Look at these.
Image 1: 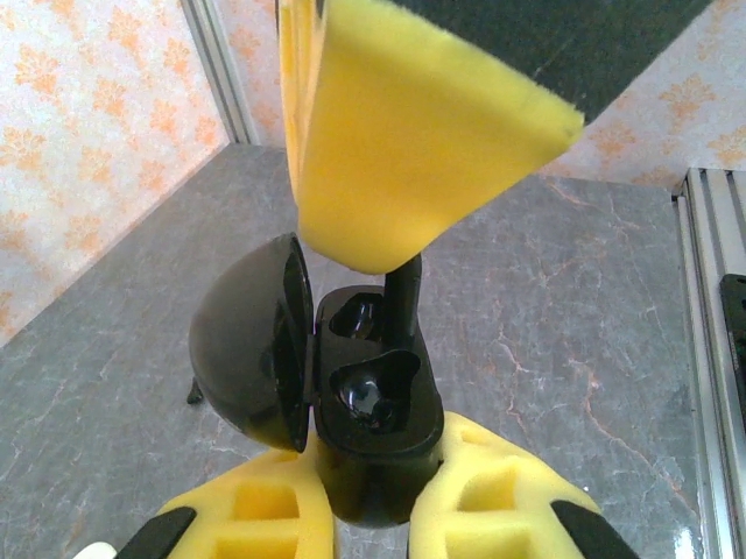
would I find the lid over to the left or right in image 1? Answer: left
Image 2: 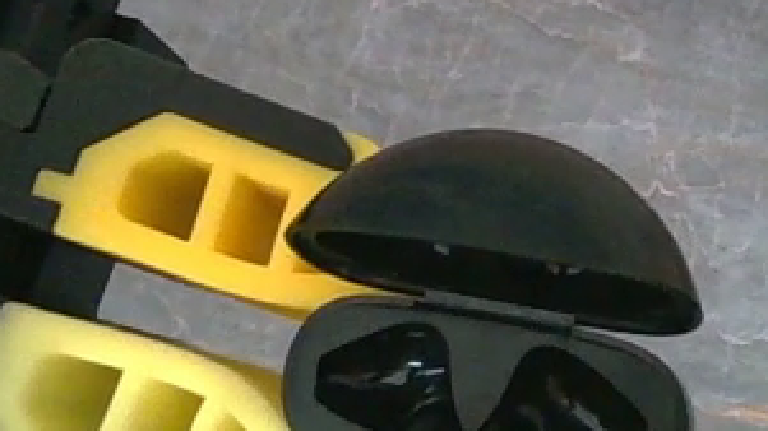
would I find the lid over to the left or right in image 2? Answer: right
